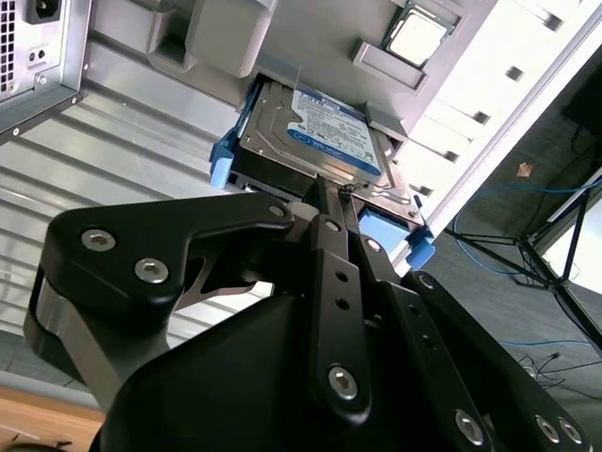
Depth-wise, the small silver chip seen at (419, 38) or the surface at (557, 314): which comes first? For the small silver chip seen at (419, 38) versus the surface at (557, 314), closer to the camera is the small silver chip seen at (419, 38).
closest to cam between the disk seen at (315, 133) and the surface at (258, 148)? Comparing the disk seen at (315, 133) with the surface at (258, 148), the nearer to the camera is the surface at (258, 148).
From where the camera is, is the surface at (575, 427) the more distant one compared to the surface at (467, 301)? No.
Need depth of the surface at (314, 314) from the camera. Judging by eye, the surface at (314, 314) is 7.7 centimetres from the camera.
closest to cam between the surface at (562, 139) and the surface at (121, 295)? From the camera's viewpoint, the closer of the surface at (562, 139) and the surface at (121, 295) is the surface at (121, 295).
Distance, the surface at (557, 314) to the small silver chip seen at (419, 38)? The actual distance between the surface at (557, 314) and the small silver chip seen at (419, 38) is close to 178.7 centimetres.
The disk seen at (315, 133) is how far from the surface at (314, 314)? The straight-line distance between the surface at (314, 314) and the disk seen at (315, 133) is 15.6 centimetres.
